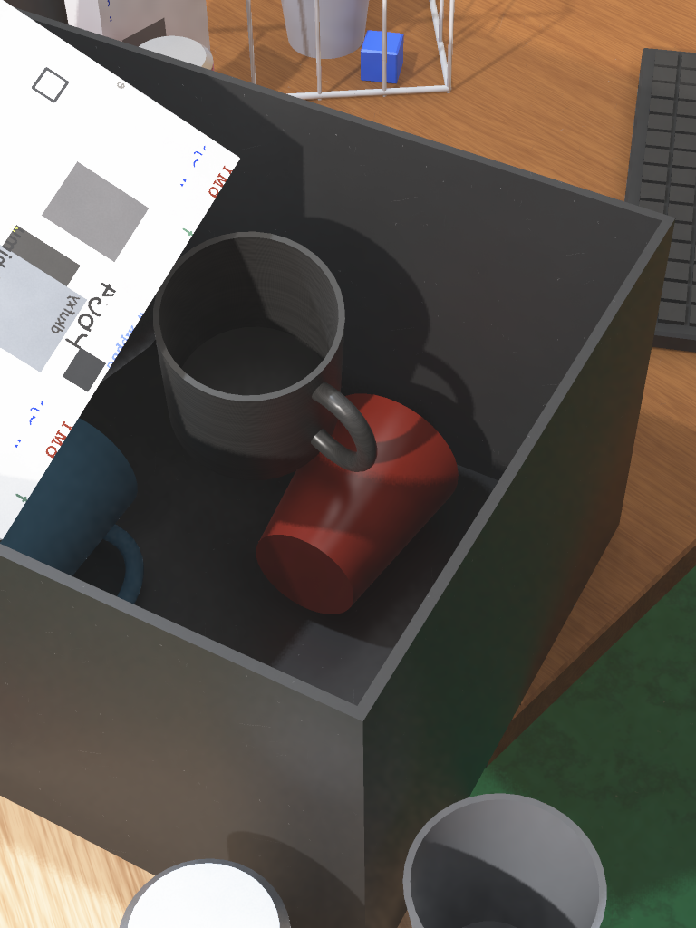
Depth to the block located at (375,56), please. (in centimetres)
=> 114.2 centimetres
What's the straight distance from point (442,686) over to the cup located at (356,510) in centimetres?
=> 17.9 centimetres
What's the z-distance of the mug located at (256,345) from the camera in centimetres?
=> 84.0 centimetres
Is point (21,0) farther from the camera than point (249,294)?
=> yes
